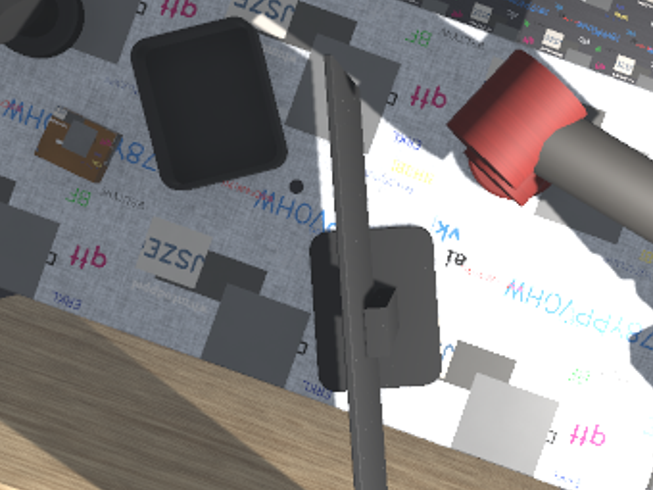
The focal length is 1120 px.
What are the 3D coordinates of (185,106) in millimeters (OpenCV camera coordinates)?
(-191, -190, 1557)

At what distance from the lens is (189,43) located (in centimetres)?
155.3

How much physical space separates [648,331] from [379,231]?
0.40 metres

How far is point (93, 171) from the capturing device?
1.54 meters

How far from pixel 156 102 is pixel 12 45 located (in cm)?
20.0

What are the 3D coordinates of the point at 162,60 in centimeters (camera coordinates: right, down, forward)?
(-22.3, -25.3, 155.8)

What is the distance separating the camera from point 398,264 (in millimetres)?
1530

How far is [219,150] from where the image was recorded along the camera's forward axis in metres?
1.55

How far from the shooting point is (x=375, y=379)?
138.9cm

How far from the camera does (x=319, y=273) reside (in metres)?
1.54

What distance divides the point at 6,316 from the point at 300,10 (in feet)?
2.87

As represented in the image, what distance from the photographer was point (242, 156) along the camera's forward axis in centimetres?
155.2

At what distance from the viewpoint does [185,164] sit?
5.122 feet

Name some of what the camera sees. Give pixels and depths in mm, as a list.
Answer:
- box (77, 145): 1545 mm
- monitor (369, 325): 1266 mm
- bin (208, 104): 1554 mm
